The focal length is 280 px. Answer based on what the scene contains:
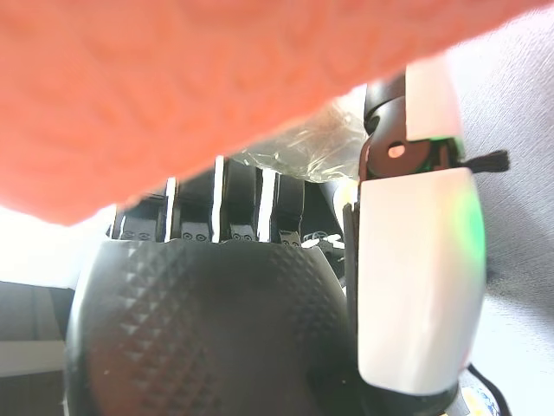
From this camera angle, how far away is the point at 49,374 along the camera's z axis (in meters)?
1.295

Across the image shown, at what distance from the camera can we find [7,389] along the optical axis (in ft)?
4.072

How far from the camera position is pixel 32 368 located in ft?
4.238

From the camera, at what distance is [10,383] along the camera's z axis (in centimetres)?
125.3

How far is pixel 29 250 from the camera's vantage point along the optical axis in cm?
48.6

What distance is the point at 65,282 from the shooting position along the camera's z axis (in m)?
0.567

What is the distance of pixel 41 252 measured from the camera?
0.506 m
